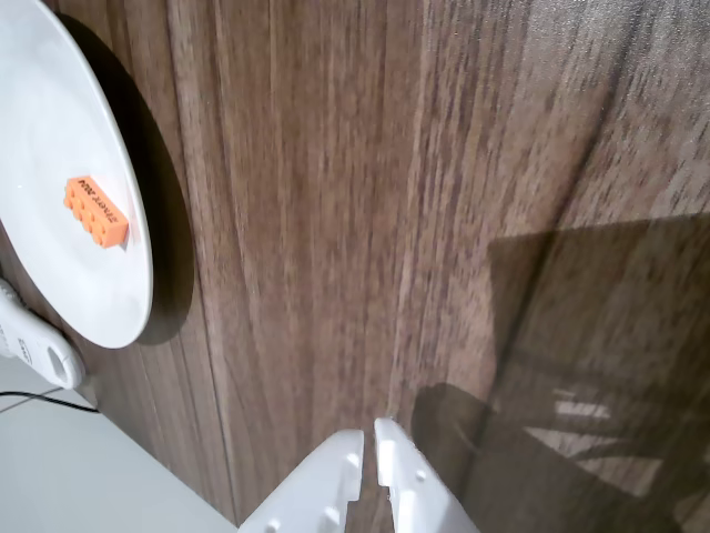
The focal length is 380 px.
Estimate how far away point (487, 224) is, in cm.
10.5
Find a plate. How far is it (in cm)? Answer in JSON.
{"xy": [67, 278], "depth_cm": 27.6}
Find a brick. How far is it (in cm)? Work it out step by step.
Position in the image: (97, 211)
Edges: (70, 180), (121, 243)
Apparent size = √((121 - 70)² + (243 - 180)²) = 81 px
Real size ≈ 4.2 cm
Distance = focal length × real size / apparent size = 380 × 4.2 / 81 = 19.7 cm
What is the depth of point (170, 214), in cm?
19.8
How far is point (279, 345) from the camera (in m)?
0.182
